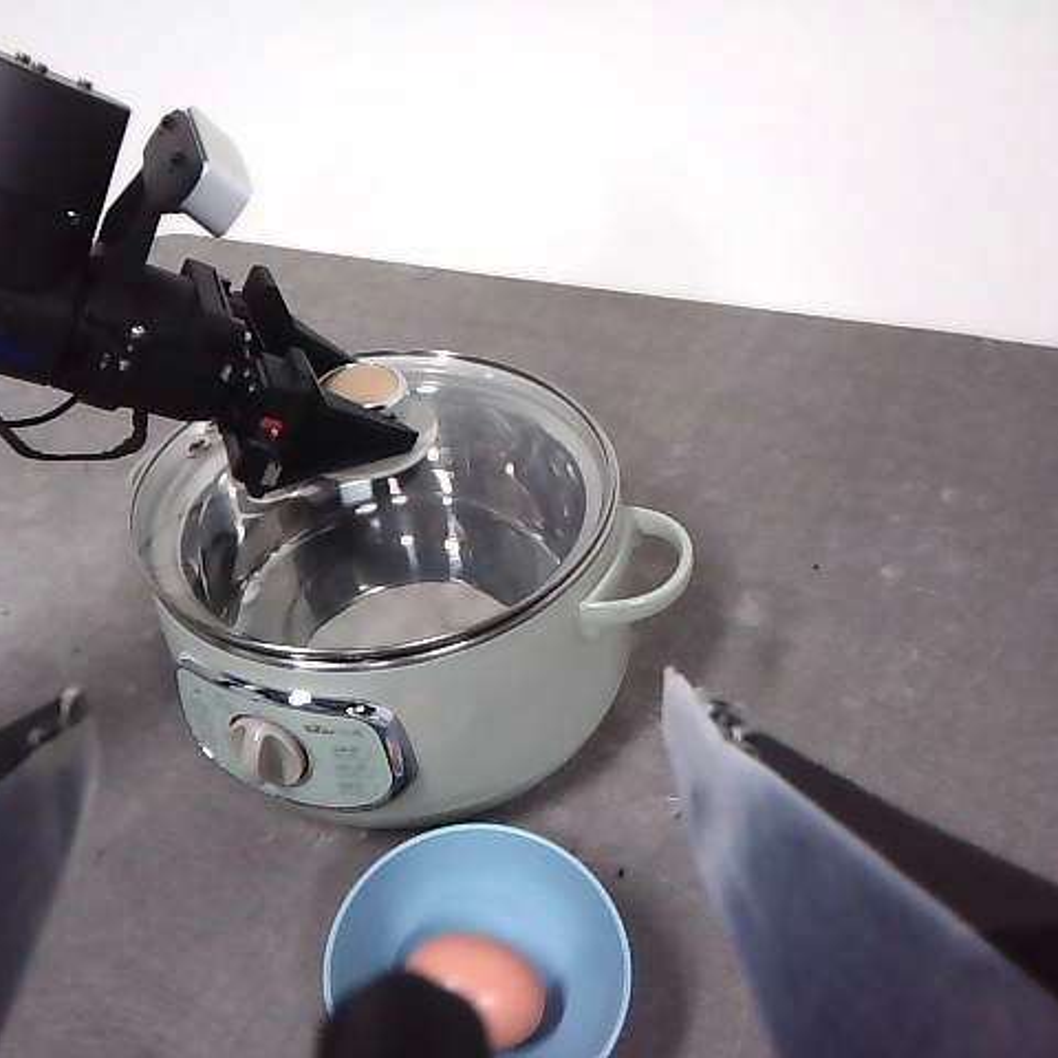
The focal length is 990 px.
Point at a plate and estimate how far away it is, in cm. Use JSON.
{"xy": [393, 918], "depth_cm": 43.0}
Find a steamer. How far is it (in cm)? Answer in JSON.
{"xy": [481, 686], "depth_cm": 41.4}
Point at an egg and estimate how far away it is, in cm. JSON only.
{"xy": [477, 986], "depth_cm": 39.6}
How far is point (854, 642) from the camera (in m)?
0.539
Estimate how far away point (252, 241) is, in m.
1.053
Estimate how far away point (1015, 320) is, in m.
0.718
